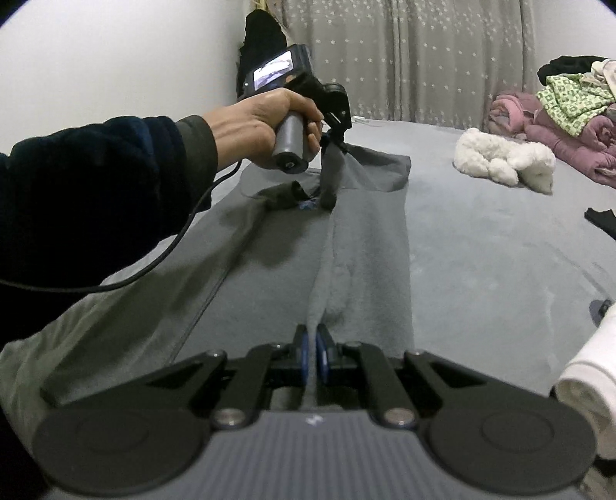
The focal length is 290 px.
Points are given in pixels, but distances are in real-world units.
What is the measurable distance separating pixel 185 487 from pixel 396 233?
13.24 inches

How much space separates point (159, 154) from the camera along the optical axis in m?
0.175

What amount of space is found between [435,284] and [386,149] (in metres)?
0.637

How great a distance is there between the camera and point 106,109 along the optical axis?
93.5 cm

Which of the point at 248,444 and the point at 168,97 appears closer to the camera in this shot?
the point at 248,444

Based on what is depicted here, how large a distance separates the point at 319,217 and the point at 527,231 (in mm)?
330

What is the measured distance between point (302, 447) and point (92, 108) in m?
1.480

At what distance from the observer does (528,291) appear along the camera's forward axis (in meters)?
0.244

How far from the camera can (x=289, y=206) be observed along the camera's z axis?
42.1 cm

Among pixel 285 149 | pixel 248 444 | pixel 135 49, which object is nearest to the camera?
pixel 248 444

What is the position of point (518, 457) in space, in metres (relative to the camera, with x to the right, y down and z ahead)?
(0.039, 0.036, 0.034)

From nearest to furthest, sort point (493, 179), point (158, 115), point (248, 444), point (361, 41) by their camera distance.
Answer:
point (248, 444) < point (493, 179) < point (158, 115) < point (361, 41)

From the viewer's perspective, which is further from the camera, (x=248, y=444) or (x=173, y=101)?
(x=173, y=101)

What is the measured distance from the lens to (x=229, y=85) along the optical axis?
6.515 feet

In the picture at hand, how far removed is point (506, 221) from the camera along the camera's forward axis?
38.2 centimetres

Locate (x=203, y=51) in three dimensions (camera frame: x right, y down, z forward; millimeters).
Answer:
(-790, -1531, 1517)

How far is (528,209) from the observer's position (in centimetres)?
42.6

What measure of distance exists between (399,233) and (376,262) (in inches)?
3.15

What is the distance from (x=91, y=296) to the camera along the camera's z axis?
0.253 meters

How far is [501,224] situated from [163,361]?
0.466 metres

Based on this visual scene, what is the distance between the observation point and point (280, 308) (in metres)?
0.247

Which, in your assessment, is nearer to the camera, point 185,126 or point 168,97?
point 185,126

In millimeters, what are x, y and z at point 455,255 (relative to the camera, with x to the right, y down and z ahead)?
(166, -11, 306)
